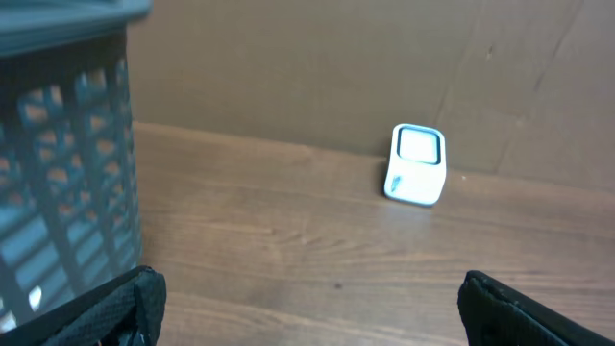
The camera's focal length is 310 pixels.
For the fingers to line up with the grey basket @ (69, 202), the hand should shift 0.155 m left.
The grey basket @ (69, 202) lies at roughly 0.201 m from the camera.
